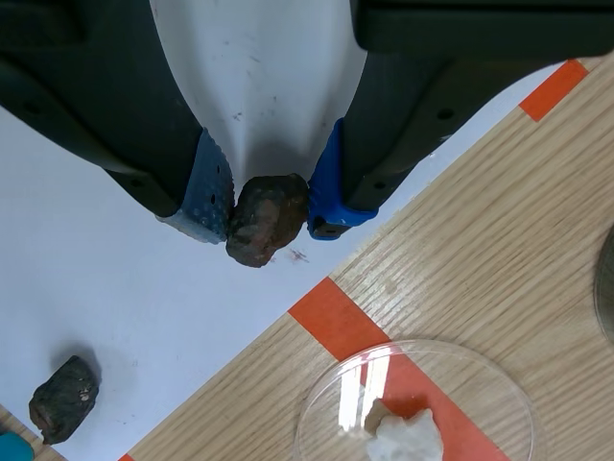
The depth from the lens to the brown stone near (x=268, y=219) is 112 mm.
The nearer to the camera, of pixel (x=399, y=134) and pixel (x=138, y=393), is pixel (x=399, y=134).
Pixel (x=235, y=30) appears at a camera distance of 113 mm.
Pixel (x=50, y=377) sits 136 mm from the camera.
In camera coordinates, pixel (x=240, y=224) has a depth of 115 mm.
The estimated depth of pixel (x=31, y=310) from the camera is 142 mm.
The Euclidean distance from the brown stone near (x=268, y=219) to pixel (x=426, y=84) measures 61 mm.
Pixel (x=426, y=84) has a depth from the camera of 66 mm.
